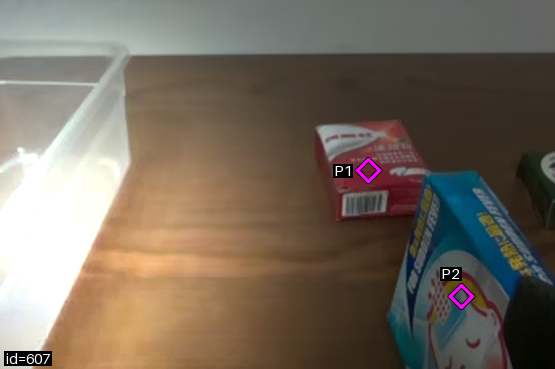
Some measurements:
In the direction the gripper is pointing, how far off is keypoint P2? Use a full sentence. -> The remaining forward travel before the fingers are even with keypoint P2 is 8.7 cm.
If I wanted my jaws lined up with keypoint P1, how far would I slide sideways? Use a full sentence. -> Lining my fingers up with keypoint P1 takes a sideways move of 8.1 cm to the right.
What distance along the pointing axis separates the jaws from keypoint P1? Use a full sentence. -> Along the tool axis, keypoint P1 sits beyond the tool tip by 24.0 cm.
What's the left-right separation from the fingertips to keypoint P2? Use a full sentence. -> Centering the tool tip on keypoint P2 calls for a sideways translation of 8.4 cm to the right.
